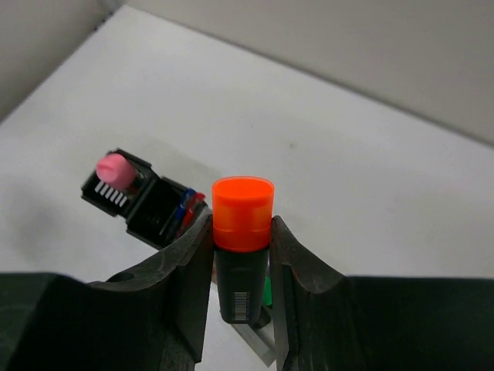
Between the orange marker located at (242,199) and the pink marker located at (116,170), the object deeper in the scene is the pink marker.
From the image, the width of the pink marker located at (116,170) is estimated at 5 cm.
From the pink marker located at (116,170) to the orange marker located at (242,199) it is 32 cm.
